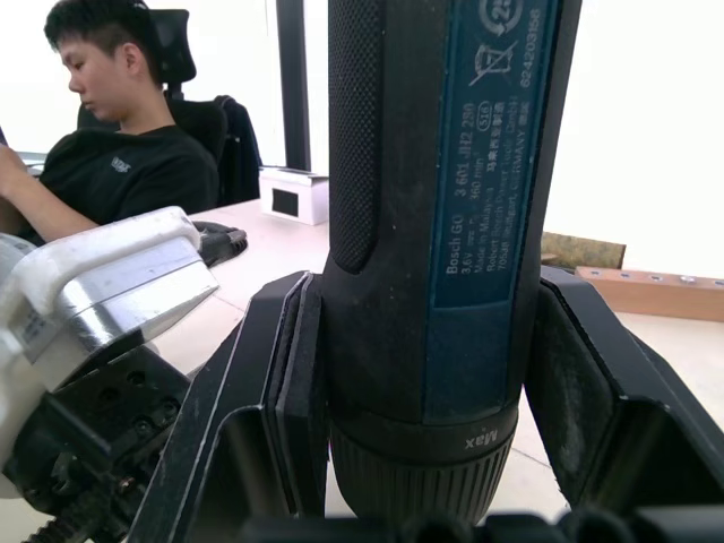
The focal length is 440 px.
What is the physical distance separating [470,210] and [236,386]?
0.040 metres

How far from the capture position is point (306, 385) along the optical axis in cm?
6.1

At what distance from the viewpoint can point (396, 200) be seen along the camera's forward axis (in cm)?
6.1

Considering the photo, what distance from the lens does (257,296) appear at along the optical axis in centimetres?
7.9

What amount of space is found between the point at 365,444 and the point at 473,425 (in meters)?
0.020

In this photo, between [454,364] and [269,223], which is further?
[269,223]

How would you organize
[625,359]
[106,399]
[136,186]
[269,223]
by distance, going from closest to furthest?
1. [625,359]
2. [106,399]
3. [269,223]
4. [136,186]

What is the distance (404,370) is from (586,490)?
0.032 m

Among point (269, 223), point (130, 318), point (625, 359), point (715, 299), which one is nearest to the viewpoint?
point (625, 359)

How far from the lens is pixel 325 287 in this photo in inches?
3.00

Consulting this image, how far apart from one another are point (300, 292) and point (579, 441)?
51 mm

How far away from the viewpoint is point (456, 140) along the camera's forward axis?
2.29 inches

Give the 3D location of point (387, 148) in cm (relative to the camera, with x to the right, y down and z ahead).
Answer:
(0.3, -1.6, 6.0)

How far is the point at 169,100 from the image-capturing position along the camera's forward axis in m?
1.042

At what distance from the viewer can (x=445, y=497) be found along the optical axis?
81mm

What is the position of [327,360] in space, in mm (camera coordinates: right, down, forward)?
(-6, 16, 78)

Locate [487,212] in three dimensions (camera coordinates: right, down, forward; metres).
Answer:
(0.017, -0.008, 0.061)

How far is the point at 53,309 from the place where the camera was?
0.314 ft

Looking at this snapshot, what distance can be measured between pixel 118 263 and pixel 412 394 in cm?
7.3

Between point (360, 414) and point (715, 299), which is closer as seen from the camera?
point (360, 414)

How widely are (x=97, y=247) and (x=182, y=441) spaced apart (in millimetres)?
63

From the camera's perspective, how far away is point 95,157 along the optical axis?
0.907 m

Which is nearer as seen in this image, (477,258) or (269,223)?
(477,258)
